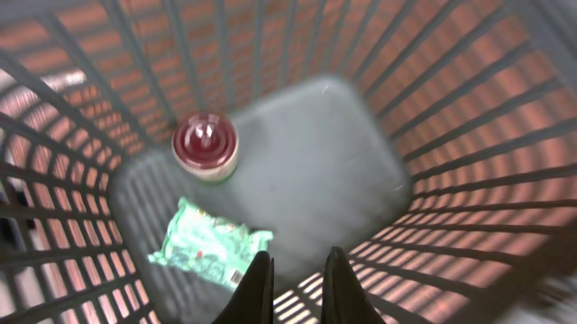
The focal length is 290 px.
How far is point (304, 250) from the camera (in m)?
0.368
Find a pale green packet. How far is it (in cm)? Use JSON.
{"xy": [211, 246], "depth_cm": 32.8}
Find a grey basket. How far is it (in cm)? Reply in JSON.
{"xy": [419, 88], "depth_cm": 33.2}
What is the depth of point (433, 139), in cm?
34.8
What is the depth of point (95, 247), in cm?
26.7
